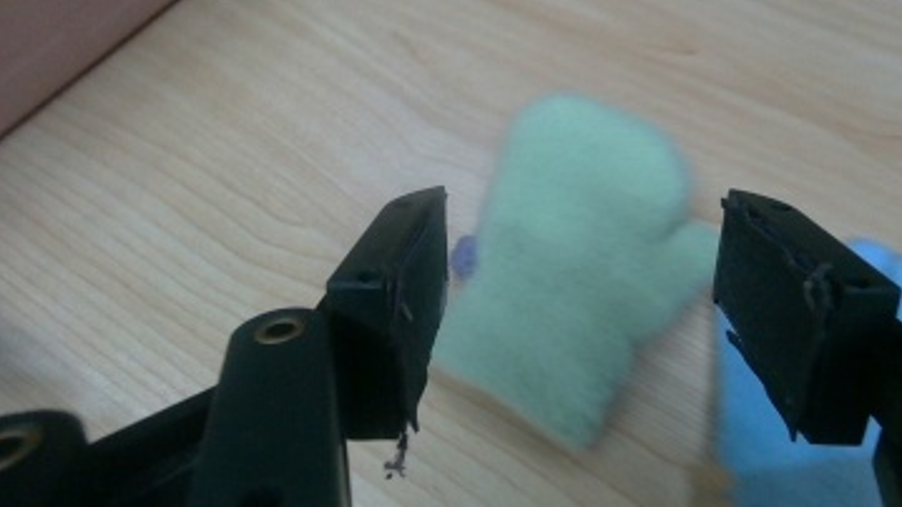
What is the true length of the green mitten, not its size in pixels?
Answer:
4.1 in
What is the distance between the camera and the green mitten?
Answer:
6.9 in
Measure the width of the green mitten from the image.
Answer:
2.8 in
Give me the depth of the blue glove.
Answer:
6.2 in
